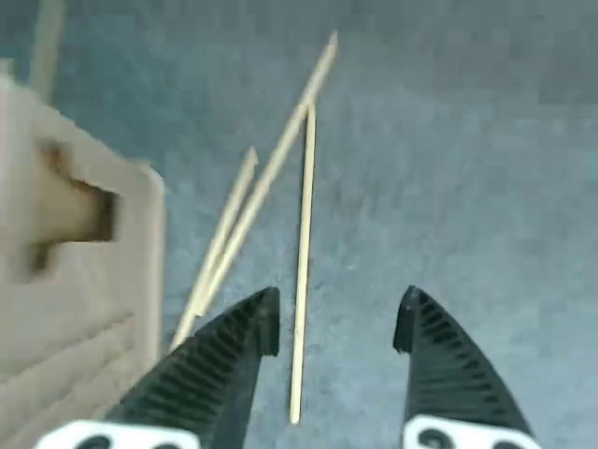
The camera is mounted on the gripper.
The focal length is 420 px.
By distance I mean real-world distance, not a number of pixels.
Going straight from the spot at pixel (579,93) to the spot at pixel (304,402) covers 11.0 inches.
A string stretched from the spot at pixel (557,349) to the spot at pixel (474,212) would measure 3.8 inches.
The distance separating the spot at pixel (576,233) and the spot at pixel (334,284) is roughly 6.3 inches.
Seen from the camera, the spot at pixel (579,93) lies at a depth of 11.7 inches.
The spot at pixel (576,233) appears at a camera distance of 10.8 inches.
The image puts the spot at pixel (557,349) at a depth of 10.2 inches.
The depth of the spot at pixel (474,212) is 10.8 inches.
